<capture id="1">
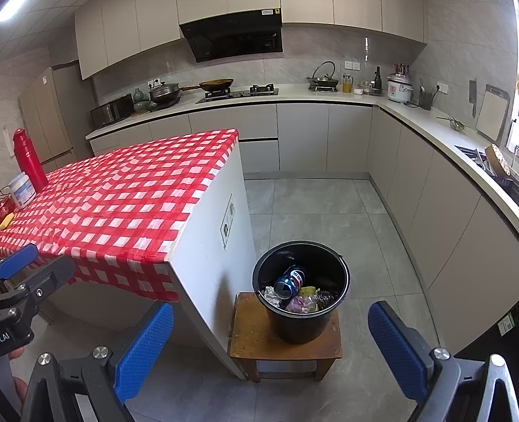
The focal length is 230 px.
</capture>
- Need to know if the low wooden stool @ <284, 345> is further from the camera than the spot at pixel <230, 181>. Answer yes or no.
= No
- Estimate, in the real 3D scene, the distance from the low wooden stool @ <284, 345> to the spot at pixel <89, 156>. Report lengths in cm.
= 287
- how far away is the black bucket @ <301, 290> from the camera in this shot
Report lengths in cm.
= 62
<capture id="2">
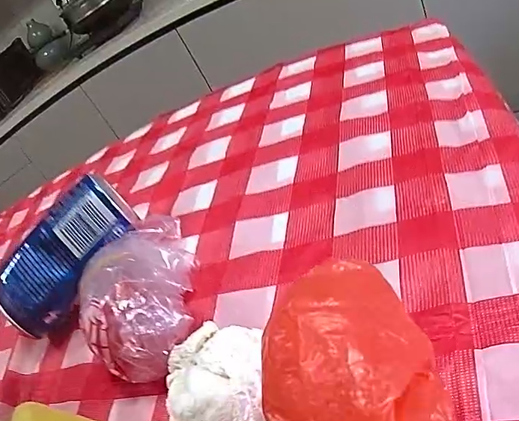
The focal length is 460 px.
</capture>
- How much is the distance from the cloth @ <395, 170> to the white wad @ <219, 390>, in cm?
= 16
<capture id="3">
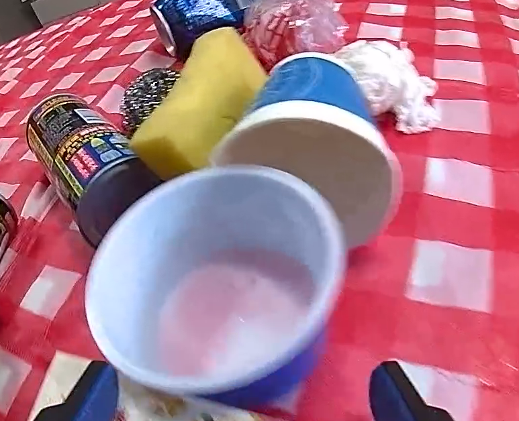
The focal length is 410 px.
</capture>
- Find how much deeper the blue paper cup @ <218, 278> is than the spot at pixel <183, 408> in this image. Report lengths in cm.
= 4
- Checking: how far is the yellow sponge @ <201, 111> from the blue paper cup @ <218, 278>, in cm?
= 7
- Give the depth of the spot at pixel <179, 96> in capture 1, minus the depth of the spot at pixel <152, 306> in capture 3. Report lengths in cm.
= 218
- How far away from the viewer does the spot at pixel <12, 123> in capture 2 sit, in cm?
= 178
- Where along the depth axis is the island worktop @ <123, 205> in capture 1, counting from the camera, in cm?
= 54
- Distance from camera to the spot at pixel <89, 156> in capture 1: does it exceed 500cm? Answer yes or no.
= No
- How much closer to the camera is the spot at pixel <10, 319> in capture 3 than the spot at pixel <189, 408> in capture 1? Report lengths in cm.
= 58
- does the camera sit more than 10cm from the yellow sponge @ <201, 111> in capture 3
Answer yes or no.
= Yes
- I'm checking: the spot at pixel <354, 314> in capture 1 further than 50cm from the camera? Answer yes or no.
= Yes
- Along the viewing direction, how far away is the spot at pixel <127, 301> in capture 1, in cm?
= 76
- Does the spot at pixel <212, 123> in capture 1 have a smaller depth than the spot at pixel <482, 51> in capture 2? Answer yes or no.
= No
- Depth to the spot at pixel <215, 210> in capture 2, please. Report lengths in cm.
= 31
